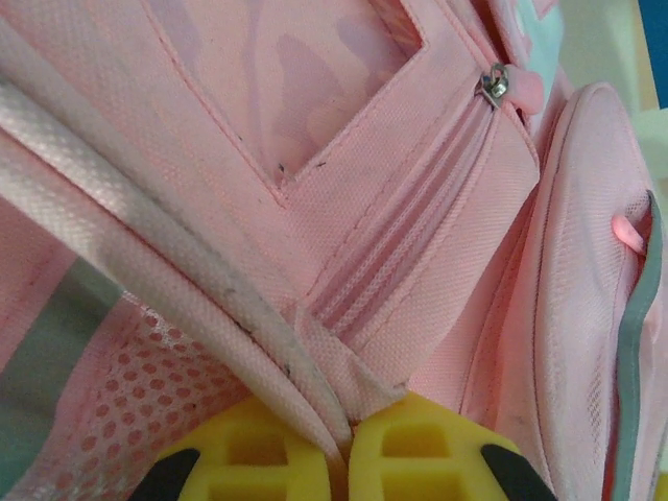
Input: Tell me the distance from the viewpoint to the surface at (x=139, y=339). Use a full sentence.
Output: The surface at (x=139, y=339) has a depth from the camera of 7.6 cm.
Input: Distance from camera to the surface at (x=424, y=470): does it exceed 10 cm? Write 1 for yes and 0 for no.
Output: 0
Input: camera to the surface at (x=172, y=373) distance pls
Use a full sentence.
Output: The surface at (x=172, y=373) lies at roughly 7.7 cm from the camera.
Input: Quick one: depth of the surface at (x=339, y=424)? Use a full sentence.
Output: The surface at (x=339, y=424) is at a depth of 6.8 cm.
Input: The surface at (x=257, y=328) is how far from the surface at (x=424, y=470)? Use a full sentence.
Output: In the real scene, the surface at (x=424, y=470) and the surface at (x=257, y=328) are separated by 3.2 cm, point to point.
Input: I'd like the distance from the camera to the surface at (x=285, y=443). Use a full sentence.
Output: Seen from the camera, the surface at (x=285, y=443) lies at a depth of 6.4 cm.
Input: How far away does the surface at (x=188, y=371) sit from the point where this was shot? Use a full sentence.
Output: The distance between the camera and the surface at (x=188, y=371) comes out to 7.7 cm.
